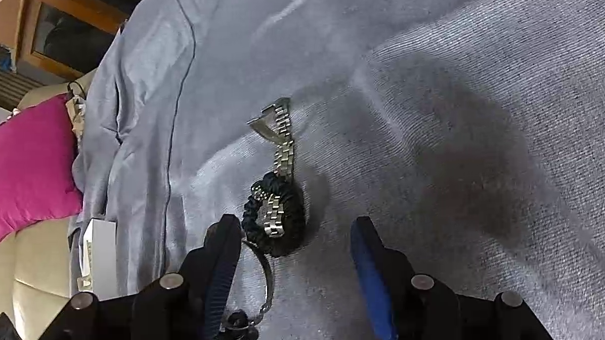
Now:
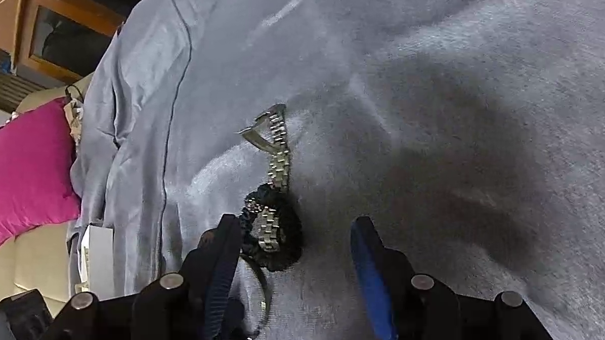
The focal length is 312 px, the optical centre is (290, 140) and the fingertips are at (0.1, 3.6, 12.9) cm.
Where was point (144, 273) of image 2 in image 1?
[148, 265]
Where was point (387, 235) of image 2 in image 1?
[388, 223]
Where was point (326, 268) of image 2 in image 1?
[330, 252]
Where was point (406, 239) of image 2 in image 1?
[406, 224]
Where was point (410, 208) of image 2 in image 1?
[409, 193]
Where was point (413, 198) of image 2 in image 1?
[412, 183]
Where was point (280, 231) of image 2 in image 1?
[285, 217]
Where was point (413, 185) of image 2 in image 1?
[411, 171]
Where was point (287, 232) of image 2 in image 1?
[291, 219]
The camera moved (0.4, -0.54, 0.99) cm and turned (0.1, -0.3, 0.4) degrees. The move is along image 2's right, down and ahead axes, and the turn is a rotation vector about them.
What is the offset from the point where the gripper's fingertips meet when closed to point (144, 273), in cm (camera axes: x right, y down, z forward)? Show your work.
Same point in image 1: (148, 265)
Lens distortion: too large to triangulate
Depth ~ 29.2 cm
Right of the camera ~ -16.0 cm
Down from the camera ~ 14.5 cm
Offset = (right, down, depth) - fingertips = (-16.0, 14.5, 29.2) - (0.1, 3.6, 12.9) = (-16.1, 10.9, 16.3) cm
Between the fingers? no
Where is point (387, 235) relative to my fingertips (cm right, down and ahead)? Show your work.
Same point in image 1: (388, 223)
Lens distortion: too large to triangulate
Depth ~ 13.0 cm
Right of the camera ~ 4.3 cm
Down from the camera ~ 4.2 cm
Offset = (right, down, depth) - fingertips = (4.3, 4.2, 13.0) - (0.1, 3.6, 12.9) = (4.2, 0.6, 0.1) cm
Between the fingers? maybe
